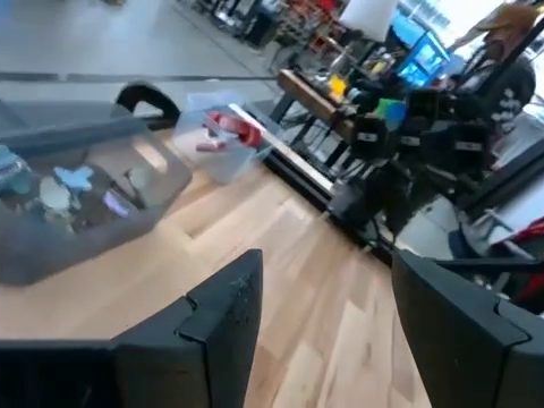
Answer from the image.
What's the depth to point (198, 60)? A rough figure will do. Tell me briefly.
Close to 408 cm.
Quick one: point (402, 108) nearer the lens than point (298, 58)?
yep
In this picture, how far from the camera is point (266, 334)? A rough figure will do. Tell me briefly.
Estimated at 42 cm.
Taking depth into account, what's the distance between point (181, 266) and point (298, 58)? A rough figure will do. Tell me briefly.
522 cm or so.
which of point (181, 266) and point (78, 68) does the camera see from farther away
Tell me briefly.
That's point (78, 68).
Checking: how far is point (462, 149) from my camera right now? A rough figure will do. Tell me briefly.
Somewhere near 49 cm.
